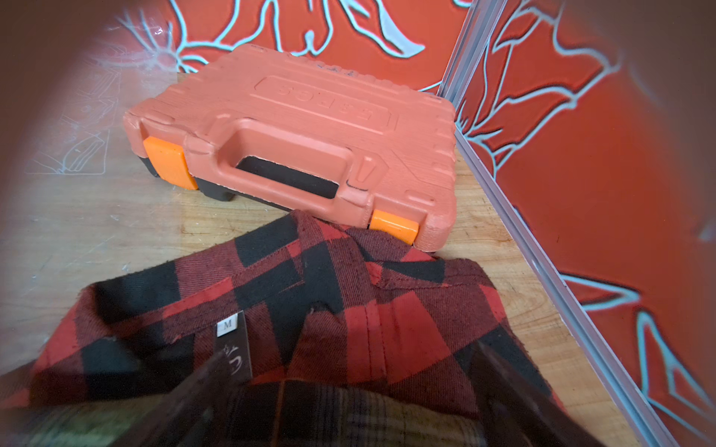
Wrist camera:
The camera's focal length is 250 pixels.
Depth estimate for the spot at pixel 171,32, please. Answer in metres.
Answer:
0.35 m
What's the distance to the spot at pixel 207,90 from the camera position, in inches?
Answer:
9 in
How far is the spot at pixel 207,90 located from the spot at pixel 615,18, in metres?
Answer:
0.39 m
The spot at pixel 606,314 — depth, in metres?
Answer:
0.24 m
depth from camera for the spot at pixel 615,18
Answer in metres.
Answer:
0.24 m
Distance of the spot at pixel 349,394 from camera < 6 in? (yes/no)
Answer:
Yes
